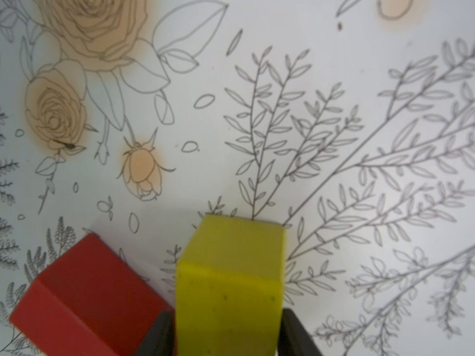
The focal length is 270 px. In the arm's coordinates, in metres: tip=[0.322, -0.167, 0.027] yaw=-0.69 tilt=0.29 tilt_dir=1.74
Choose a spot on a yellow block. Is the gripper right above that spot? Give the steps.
Yellow block: at (230, 288)
Going straight down, the gripper lands at: (221, 322)
Error right in the picture ≈ 0.007 m
Error up in the picture ≈ 0.025 m
Picture right, in the arm's axes = (cos(yaw), sin(yaw)) = (cos(-0.69), sin(-0.69)) = (0.771, -0.637)
Picture up, in the arm's axes = (-sin(yaw), cos(yaw)) = (0.637, 0.771)
Move = error right × picture right + error up × picture up = 0.007 × (0.771, -0.637) + 0.025 × (0.637, 0.771) = (0.021, 0.015) m
Goal = tip + move = (0.322, -0.167) + (0.021, 0.015) = (0.343, -0.152) m
Length of the move = √(0.021² + 0.015²) = 0.026 m
Lined up (within 0.02 m)? 0.026 ≥ 0.02, so no
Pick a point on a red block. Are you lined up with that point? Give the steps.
Red block: at (88, 296)
Going straight down, the gripper lands at: (221, 322)
Error right in the picture ≈ -0.047 m
Error up in the picture ≈ 0.007 m
Picture right, in the arm's axes = (cos(yaw), sin(yaw)) = (cos(-0.69), sin(-0.69)) = (0.771, -0.637)
Picture up, in the arm's axes = (-sin(yaw), cos(yaw)) = (0.637, 0.771)
Move = error right × picture right + error up × picture up = -0.047 × (0.771, -0.637) + 0.007 × (0.637, 0.771) = (-0.032, 0.035) m
Goal = tip + move = (0.322, -0.167) + (-0.032, 0.035) = (0.290, -0.132) m
Length of the move = √((-0.032)² + 0.035²) = 0.047 m
Lined up (within 0.02 m)? 0.047 ≥ 0.02, so no
